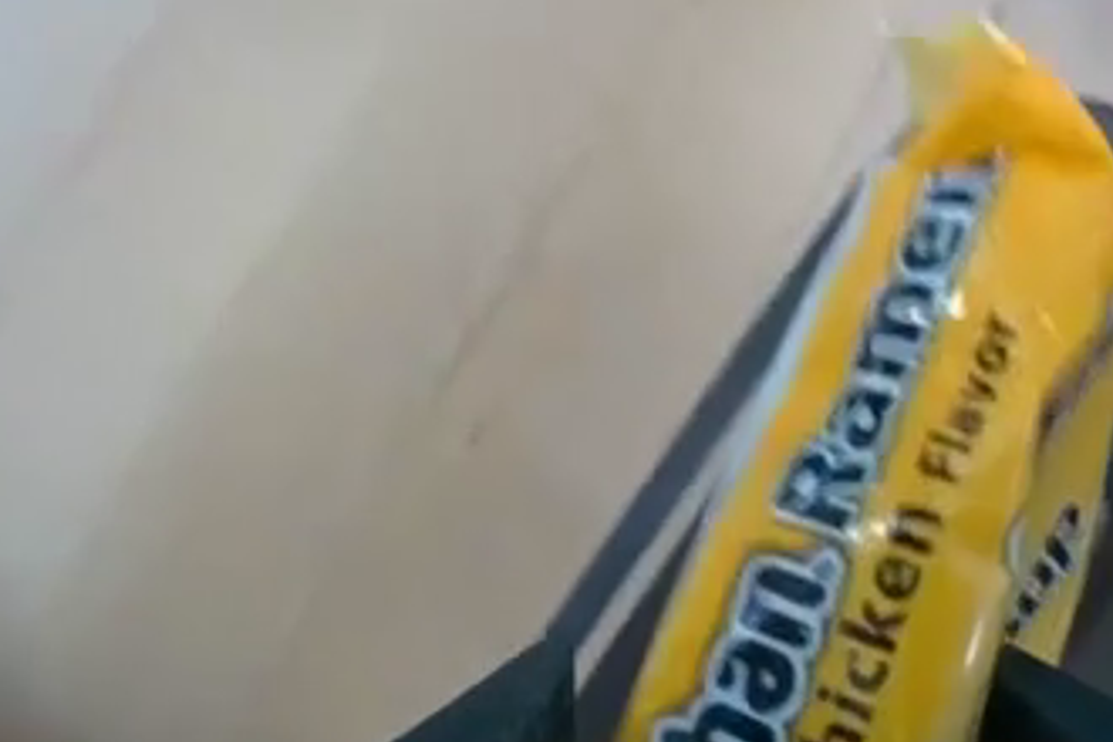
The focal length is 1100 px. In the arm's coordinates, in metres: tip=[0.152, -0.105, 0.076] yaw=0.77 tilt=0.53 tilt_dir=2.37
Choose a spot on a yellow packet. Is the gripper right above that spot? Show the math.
Yellow packet: at (875, 635)
Spot straight below the gripper: (764, 683)
Offset right in the image ≈ 0.008 m
Offset up in the image ≈ 0.004 m
Image right, in the arm's axes = (cos(yaw), sin(yaw)) = (cos(0.77), sin(0.77)) = (0.718, 0.696)
Image up, in the arm's axes = (-sin(yaw), cos(yaw)) = (-0.696, 0.718)
Move = offset right * image right + offset up * image up = 0.008 * (0.718, 0.696) + 0.004 * (-0.696, 0.718) = (0.003, 0.008) m
New position = tip + move = (0.152, -0.105) + (0.003, 0.008) = (0.155, -0.097) m
Length of the move = sqrt(0.003^2 + 0.008^2) = 0.009 m
Lined up (within 0.02 m)? 0.009 < 0.02, so yes
